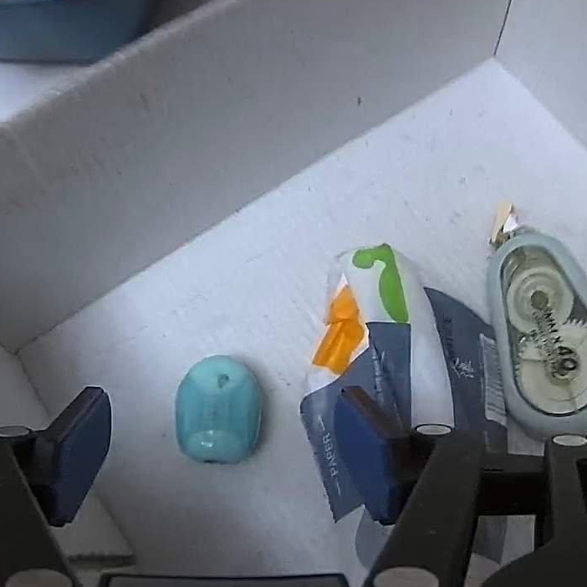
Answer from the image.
Operator: Cropping steadily from the right border, which object starts losing pixels first: the tissue pack or the tape roller?
Robot: the tape roller
Operator: Which side of the tissue pack would you tap to send it toward the middle of the picture, left or right?
Robot: right
Operator: Which side of the image is free of the tape roller, left or right?
Robot: left
